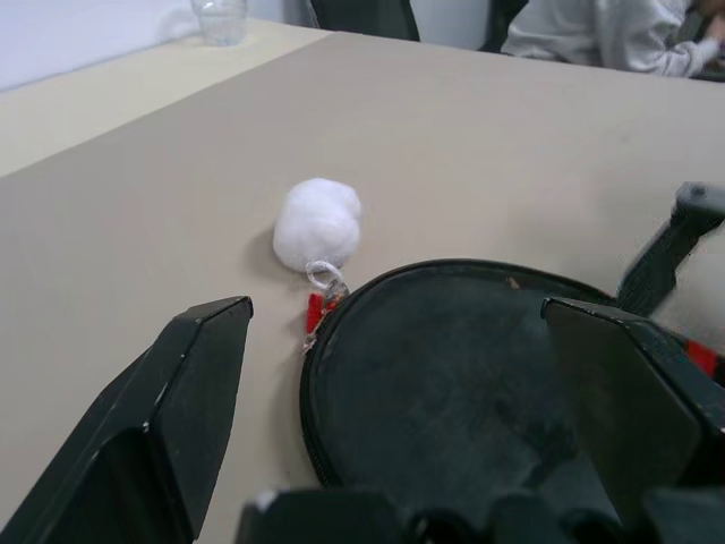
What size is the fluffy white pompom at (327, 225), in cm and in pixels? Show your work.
Physical span ~ 5.0 cm
Endpoints: (276, 223), (359, 227)
Span in the image = sqrt((359 - 276)**2 + (227 - 223)**2) = 83 px
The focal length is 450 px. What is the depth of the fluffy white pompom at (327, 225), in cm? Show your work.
Distance = focal length * physical span / span in the image = 450 * 5.0 / 83 = 27.1 cm
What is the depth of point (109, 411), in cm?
6.1
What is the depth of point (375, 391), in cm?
20.4
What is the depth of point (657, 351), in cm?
6.9
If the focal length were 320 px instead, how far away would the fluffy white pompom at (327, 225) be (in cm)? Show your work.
Distance = focal length * physical span / span in the image = 320 * 5.0 / 83 = 19.3 cm
